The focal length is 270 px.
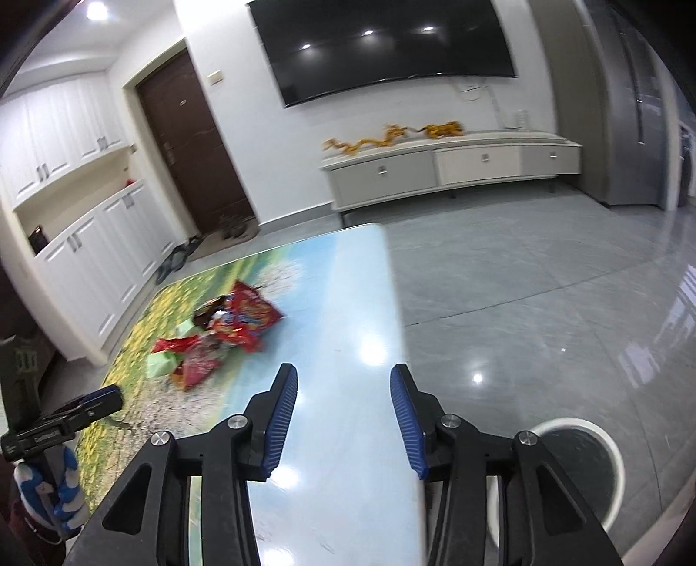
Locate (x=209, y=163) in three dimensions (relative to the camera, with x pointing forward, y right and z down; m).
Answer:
(2.065, -1.281, -1.328)

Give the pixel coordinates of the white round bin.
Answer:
(609, 470)

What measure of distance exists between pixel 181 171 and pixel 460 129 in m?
2.503

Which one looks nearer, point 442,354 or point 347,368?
point 347,368

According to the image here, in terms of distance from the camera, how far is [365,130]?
143.9cm

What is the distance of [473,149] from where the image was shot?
1232 millimetres

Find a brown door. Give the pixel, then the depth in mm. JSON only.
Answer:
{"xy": [192, 144], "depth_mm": 1922}

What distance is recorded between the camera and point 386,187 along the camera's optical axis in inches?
56.04

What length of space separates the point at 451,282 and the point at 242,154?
155.6 cm

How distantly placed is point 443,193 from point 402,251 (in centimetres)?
76.7

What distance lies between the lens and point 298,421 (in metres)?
0.230

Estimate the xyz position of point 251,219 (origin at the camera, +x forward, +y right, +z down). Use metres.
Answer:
(2.343, -0.878, -0.797)

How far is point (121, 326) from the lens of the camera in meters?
1.542

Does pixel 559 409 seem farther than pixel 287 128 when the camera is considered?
No

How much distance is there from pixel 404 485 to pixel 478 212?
1.551 meters

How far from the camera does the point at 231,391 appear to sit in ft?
0.916

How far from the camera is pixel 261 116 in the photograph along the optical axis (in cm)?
136.3

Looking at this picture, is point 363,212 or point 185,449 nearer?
point 185,449

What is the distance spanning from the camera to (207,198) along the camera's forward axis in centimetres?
229.7
